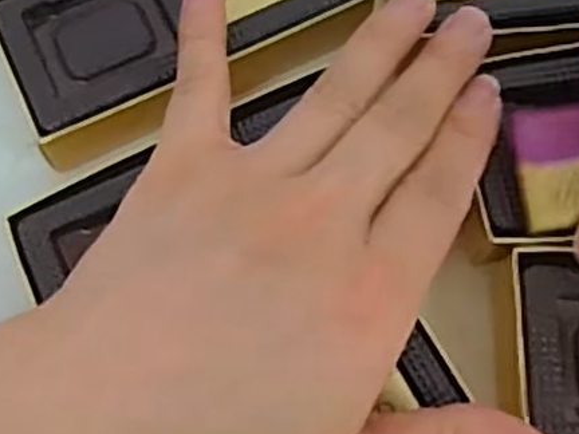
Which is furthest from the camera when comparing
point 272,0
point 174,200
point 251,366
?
point 272,0

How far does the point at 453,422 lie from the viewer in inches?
9.00

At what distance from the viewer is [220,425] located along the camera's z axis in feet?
0.685

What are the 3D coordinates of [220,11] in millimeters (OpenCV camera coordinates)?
(-20, -59, 256)

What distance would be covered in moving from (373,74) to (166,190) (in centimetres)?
6.8

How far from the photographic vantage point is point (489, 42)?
268 mm

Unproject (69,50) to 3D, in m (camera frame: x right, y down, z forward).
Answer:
(-0.069, -0.052, 0.276)

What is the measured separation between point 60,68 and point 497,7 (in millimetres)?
136

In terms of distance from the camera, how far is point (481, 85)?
26.2 centimetres

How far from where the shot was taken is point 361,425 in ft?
0.728

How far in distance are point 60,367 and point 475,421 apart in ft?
0.328

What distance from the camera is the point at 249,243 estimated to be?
8.58 inches

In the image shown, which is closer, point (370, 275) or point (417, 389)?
point (370, 275)

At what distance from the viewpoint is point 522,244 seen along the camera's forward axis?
0.254 meters

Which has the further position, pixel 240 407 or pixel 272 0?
pixel 272 0

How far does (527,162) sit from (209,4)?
0.099 m

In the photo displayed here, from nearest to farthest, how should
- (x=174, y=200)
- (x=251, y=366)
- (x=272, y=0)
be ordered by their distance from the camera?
(x=251, y=366) → (x=174, y=200) → (x=272, y=0)

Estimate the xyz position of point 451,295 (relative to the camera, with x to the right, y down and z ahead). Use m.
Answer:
(0.049, 0.023, 0.285)

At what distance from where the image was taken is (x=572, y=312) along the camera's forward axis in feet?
0.842

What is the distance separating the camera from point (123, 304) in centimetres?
21.7

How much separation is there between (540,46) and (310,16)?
0.069m

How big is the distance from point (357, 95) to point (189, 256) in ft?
0.221
